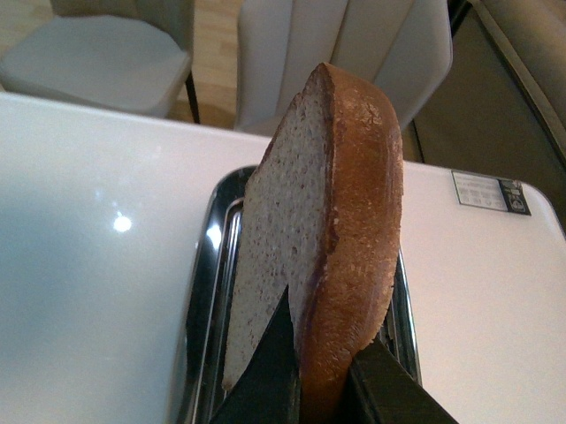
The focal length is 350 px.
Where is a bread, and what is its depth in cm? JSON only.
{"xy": [321, 221], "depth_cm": 7.1}
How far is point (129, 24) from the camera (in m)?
1.114
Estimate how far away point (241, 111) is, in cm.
95.0
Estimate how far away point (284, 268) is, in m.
0.096
